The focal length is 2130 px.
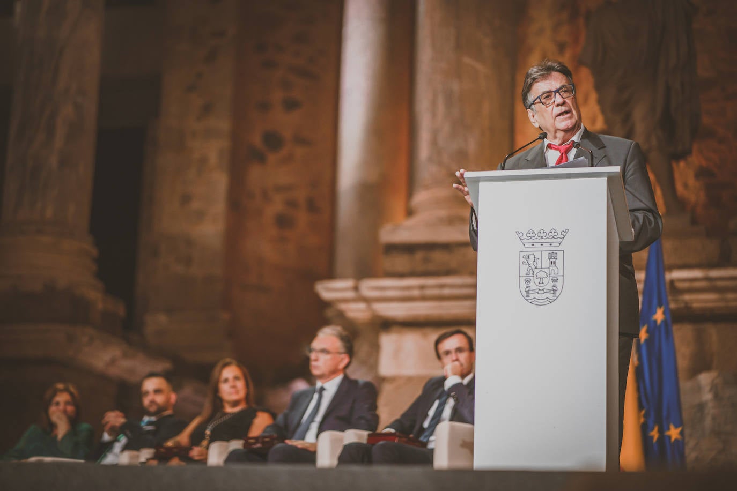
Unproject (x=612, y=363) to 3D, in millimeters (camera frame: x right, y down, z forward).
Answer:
(604, 293, 5277)

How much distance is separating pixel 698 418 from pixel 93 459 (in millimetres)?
3474

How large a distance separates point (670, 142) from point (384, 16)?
473 cm

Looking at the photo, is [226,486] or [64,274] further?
[64,274]

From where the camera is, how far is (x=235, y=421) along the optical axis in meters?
11.3

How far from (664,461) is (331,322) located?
860 centimetres

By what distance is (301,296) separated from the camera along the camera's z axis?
2114cm

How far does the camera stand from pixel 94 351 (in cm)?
1570

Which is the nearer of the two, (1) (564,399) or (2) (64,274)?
(1) (564,399)

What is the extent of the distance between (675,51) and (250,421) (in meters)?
4.20

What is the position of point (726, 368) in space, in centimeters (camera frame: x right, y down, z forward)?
(201, 69, 1194)

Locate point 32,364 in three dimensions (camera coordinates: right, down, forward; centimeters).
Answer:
(-241, 85, 1529)

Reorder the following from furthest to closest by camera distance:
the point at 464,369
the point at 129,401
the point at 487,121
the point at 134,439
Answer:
1. the point at 129,401
2. the point at 487,121
3. the point at 134,439
4. the point at 464,369

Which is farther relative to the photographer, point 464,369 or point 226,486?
point 464,369

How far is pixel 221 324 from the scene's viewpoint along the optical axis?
19.9 m

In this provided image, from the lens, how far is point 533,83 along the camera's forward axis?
20.2ft

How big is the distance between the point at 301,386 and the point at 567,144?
1218 centimetres

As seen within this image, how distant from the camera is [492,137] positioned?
14.3 meters

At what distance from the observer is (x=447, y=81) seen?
14430 millimetres

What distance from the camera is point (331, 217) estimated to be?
2161 cm

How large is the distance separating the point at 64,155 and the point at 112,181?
376 inches

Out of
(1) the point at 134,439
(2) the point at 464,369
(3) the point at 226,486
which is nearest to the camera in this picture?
(3) the point at 226,486

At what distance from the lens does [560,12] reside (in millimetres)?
16094
